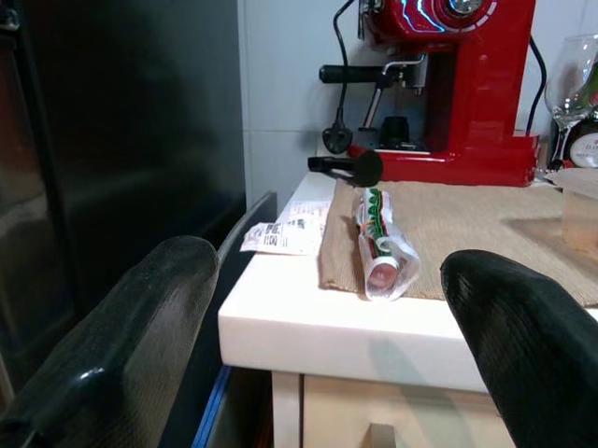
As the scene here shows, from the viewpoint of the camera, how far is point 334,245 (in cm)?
29.3

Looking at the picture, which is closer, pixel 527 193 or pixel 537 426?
pixel 537 426

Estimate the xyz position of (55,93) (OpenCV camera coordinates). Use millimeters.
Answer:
(-172, -92, 265)

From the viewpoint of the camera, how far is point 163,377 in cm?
7.1

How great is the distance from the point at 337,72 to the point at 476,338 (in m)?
0.570

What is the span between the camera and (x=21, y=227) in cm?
24.9

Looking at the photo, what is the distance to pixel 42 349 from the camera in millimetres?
269

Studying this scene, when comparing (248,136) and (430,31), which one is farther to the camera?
(248,136)

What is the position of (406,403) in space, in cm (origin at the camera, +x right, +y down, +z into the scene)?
(6.6, 11.1, 23.0)

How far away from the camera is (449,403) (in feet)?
0.739

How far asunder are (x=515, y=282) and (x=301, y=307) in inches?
6.44

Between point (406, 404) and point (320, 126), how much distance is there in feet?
1.936

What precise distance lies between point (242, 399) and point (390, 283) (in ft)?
0.452

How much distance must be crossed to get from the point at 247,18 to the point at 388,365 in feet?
2.222

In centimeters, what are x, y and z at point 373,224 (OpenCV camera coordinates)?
(5.3, 0.0, 27.2)

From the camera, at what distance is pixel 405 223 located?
1.190 feet

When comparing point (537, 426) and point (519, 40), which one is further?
point (519, 40)

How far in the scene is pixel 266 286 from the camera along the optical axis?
0.252 m

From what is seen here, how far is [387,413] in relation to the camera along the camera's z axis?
0.236m

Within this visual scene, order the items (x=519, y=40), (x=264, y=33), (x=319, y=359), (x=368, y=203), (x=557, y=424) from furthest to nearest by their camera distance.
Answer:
(x=264, y=33)
(x=519, y=40)
(x=368, y=203)
(x=319, y=359)
(x=557, y=424)

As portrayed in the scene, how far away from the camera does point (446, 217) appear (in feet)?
1.237

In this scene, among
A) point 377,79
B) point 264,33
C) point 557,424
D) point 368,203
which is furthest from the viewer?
point 264,33

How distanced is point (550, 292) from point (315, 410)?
0.208m
